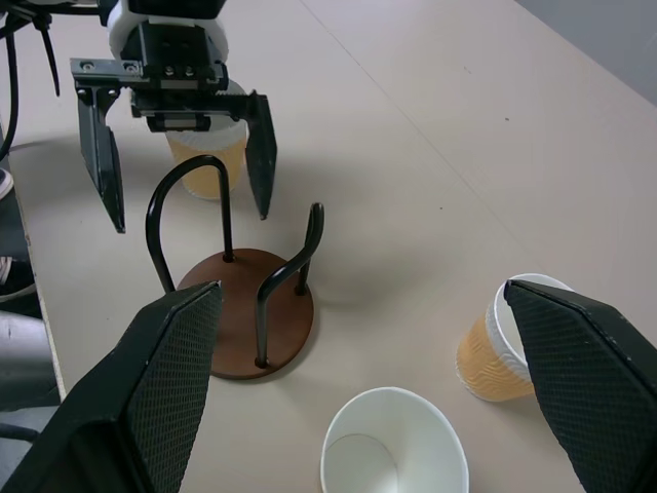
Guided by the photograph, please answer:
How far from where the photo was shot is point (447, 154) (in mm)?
433

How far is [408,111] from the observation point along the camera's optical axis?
18.15 inches

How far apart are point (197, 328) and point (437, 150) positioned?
1.309 feet

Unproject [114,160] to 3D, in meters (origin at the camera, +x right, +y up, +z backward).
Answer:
(-0.102, 0.042, -0.196)

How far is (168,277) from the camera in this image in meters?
0.225

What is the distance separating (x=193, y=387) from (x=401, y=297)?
10.63 inches

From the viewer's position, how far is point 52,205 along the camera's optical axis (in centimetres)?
33.4

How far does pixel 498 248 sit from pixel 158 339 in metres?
0.364

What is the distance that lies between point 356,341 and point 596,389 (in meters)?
0.245

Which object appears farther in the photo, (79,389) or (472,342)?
(472,342)

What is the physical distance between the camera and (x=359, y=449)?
25.6cm

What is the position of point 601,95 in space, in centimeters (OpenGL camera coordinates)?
(37.9, 20.8, -54.8)

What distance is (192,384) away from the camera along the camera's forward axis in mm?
80

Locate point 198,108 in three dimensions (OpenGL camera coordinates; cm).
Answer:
(-6.9, 7.7, -22.5)

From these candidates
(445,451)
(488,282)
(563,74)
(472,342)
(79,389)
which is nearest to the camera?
(79,389)

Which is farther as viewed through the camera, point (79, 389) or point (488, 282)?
point (488, 282)

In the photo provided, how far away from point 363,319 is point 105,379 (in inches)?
10.53

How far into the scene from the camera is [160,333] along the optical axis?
0.070 meters

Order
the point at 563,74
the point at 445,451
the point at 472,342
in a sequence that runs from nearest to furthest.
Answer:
the point at 445,451 < the point at 472,342 < the point at 563,74

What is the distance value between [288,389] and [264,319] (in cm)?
9.0

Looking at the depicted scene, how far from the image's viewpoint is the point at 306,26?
21.13 inches

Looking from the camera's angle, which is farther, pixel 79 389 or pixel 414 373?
pixel 414 373

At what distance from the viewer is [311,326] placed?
1.014 ft
